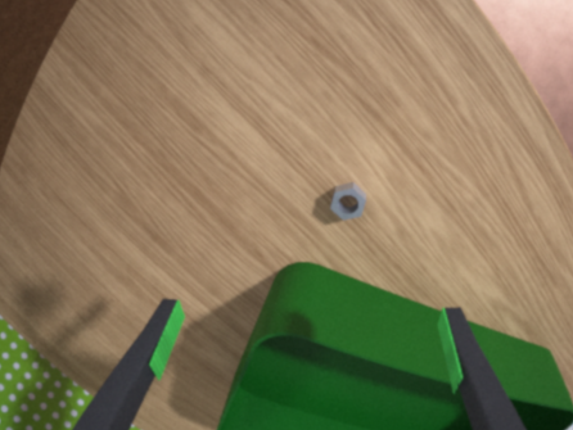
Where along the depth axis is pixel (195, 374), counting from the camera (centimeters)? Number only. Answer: 35
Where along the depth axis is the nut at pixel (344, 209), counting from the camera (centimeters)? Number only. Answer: 23
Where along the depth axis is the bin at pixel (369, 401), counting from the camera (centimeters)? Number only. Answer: 32
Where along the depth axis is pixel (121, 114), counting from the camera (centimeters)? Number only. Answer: 23
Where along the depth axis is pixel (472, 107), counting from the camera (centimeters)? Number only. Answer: 19
